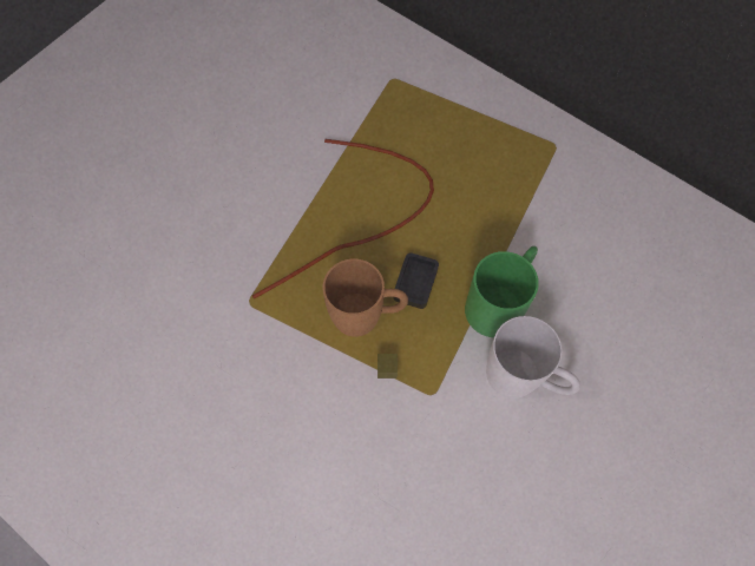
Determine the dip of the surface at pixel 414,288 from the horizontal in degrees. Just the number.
0
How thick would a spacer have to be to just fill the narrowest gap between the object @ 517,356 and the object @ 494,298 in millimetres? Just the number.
9
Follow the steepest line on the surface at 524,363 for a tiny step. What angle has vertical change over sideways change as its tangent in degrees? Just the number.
1
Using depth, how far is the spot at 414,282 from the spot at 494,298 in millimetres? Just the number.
111
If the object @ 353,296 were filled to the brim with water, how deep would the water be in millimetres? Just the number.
91
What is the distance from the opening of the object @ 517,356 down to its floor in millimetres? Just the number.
99
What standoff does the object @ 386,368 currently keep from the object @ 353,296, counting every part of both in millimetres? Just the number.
34
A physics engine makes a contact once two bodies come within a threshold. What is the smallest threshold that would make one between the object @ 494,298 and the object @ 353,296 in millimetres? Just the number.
79
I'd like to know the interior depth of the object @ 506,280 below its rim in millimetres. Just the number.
95
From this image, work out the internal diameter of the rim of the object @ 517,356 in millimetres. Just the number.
77
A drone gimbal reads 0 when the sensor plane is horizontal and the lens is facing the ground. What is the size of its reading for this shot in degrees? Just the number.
24
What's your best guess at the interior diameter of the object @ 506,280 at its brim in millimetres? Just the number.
74
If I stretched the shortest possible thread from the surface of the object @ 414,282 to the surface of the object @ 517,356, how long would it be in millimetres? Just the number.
108
